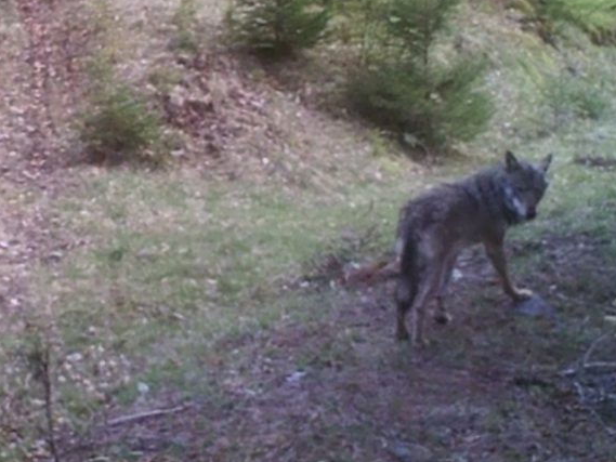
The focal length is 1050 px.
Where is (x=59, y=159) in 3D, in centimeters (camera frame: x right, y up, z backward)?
(-286, 81, -1186)

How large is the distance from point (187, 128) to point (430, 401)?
25.4 feet

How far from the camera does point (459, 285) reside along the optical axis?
7.70 m

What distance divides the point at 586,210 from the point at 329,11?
5.69 meters

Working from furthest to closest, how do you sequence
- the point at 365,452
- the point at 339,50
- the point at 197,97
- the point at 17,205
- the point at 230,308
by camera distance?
the point at 339,50, the point at 197,97, the point at 17,205, the point at 230,308, the point at 365,452

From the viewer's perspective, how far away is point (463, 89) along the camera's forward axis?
14538 mm

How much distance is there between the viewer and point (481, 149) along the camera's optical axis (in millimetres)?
15193

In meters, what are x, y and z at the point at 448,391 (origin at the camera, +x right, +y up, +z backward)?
(0.72, -0.82, -5.70)

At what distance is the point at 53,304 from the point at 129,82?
552 centimetres

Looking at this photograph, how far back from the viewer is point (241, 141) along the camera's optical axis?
42.3 feet

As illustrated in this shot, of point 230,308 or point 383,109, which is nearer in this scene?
point 230,308

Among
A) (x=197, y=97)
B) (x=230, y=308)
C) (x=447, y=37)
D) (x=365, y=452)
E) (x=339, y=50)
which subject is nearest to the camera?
(x=365, y=452)

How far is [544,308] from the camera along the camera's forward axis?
702 cm

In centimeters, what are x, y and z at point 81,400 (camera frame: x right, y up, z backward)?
(-142, -107, -659)

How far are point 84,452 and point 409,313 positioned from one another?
212 cm

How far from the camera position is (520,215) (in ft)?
21.6

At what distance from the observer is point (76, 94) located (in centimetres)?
1357

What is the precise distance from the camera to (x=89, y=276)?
29.4 feet

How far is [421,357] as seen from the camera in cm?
621

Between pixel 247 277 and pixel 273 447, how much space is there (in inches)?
159

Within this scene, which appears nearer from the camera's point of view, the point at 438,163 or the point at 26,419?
the point at 26,419

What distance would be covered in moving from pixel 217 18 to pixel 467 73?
374 centimetres

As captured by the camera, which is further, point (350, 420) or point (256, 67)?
point (256, 67)
